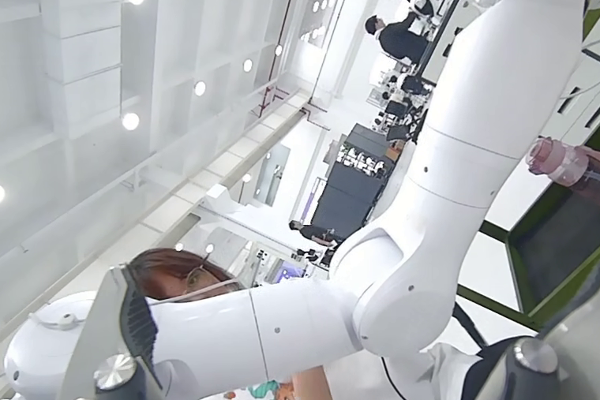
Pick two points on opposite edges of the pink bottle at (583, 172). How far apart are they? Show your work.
True size ≈ 8.7 cm
Endpoints: (575, 192), (594, 150)
Apparent size = √((594 − 575)² + (192 − 150)²) = 46 px
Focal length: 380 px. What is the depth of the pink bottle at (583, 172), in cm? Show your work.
Distance = focal length × true size / apparent size = 380 × 8.7 / 46 = 71.9 cm
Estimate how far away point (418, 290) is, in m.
0.33
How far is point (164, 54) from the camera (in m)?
4.85
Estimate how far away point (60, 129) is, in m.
4.09
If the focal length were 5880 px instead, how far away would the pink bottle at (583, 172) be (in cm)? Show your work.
Distance = focal length × true size / apparent size = 5880 × 8.7 / 46 = 1112.1 cm
